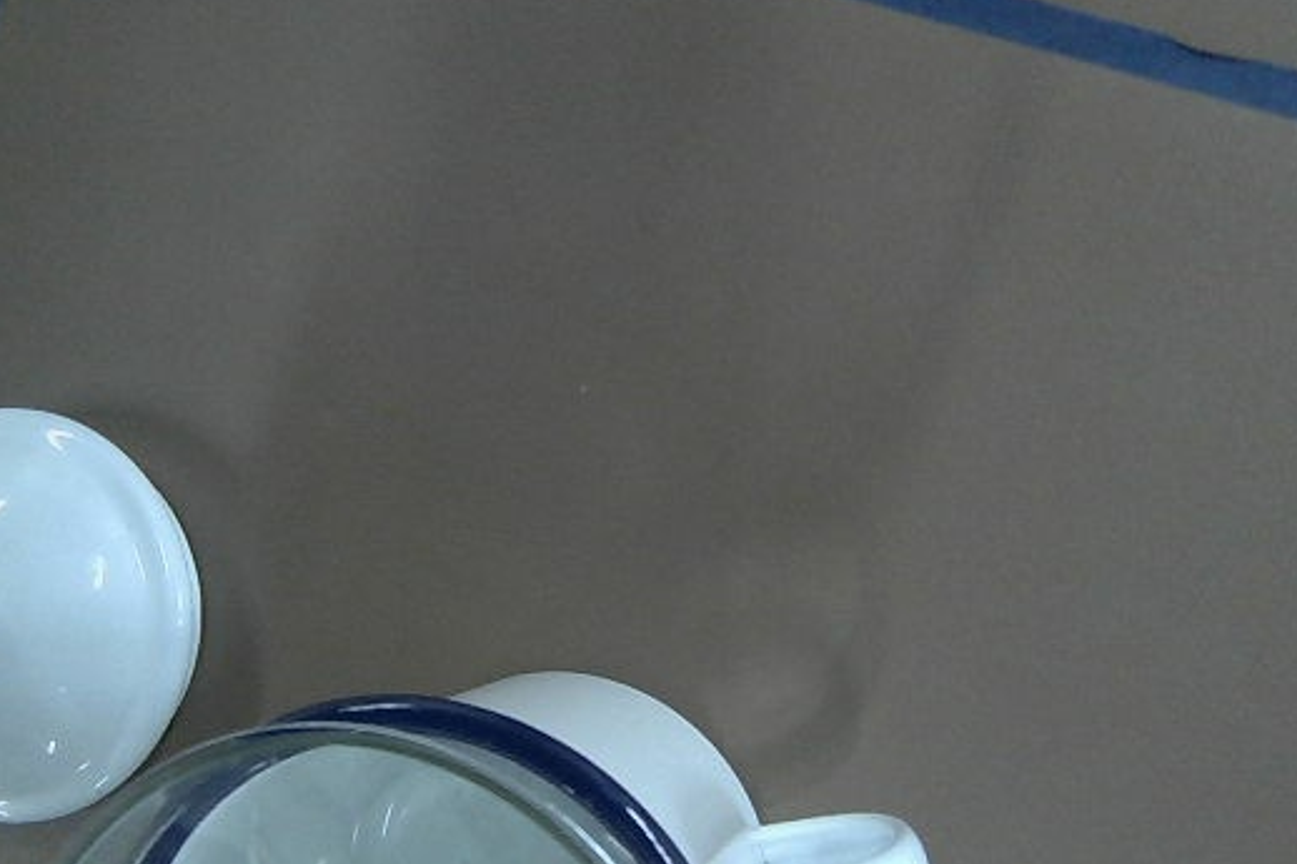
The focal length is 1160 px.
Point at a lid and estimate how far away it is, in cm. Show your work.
Pixel: (21, 604)
Edge pixels: (18, 409), (18, 820)
Apparent span = 820 - 409 = 411 px
Actual span: about 10.7 cm
Distance from the camera = focal length * actual span / apparent span = 1160 * 10.7 / 411 = 30.2 cm
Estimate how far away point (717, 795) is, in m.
0.255
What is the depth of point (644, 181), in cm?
27.1
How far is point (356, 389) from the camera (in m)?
0.289
